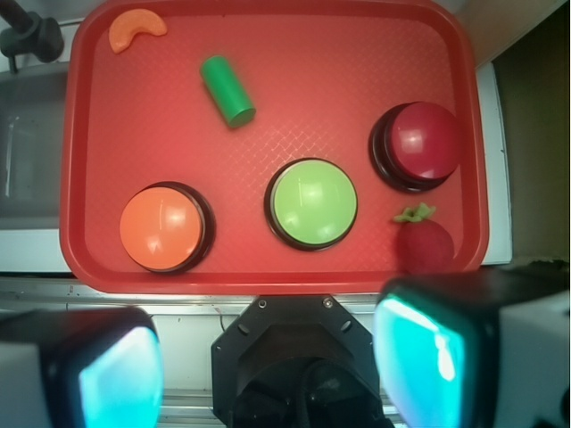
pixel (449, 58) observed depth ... 29.8 cm.
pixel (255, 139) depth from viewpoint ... 28.9 cm.
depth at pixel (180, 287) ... 26.5 cm.
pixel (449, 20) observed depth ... 28.8 cm.
